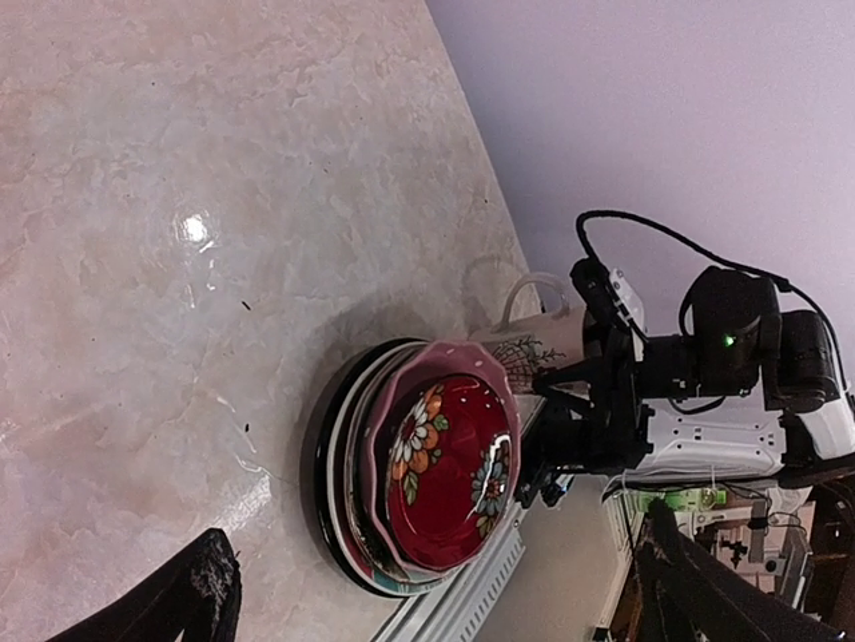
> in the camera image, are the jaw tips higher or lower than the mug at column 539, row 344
lower
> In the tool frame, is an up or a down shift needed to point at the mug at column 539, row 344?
down
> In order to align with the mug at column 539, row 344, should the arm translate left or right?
right
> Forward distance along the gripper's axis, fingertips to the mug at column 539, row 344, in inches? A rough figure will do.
13
